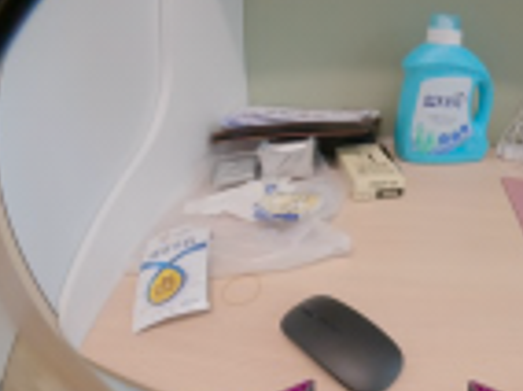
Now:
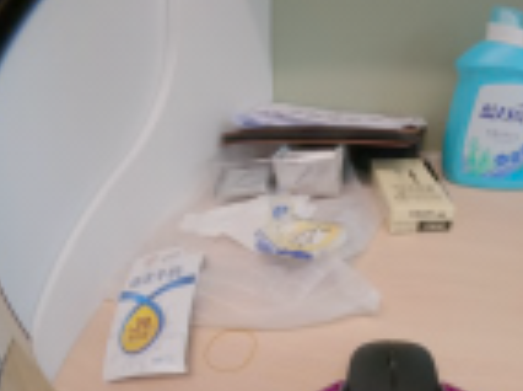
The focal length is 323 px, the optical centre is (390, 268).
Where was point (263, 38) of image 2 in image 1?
[238, 49]
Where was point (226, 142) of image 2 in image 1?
[215, 140]
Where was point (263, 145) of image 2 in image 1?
[246, 141]
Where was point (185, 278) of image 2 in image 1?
[200, 244]
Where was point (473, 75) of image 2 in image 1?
[416, 72]
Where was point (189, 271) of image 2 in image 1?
[202, 239]
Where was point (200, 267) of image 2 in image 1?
[210, 235]
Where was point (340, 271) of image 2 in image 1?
[320, 226]
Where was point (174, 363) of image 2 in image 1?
[199, 302]
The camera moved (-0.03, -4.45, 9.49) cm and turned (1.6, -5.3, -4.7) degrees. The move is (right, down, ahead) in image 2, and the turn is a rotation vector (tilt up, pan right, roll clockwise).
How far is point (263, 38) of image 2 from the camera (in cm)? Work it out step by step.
In image 1: (238, 49)
Lens distortion: too large to triangulate
Depth by eye ≈ 43.3 cm
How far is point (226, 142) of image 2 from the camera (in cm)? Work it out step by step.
In image 1: (215, 140)
Lens distortion: too large to triangulate
Depth by eye ≈ 39.9 cm
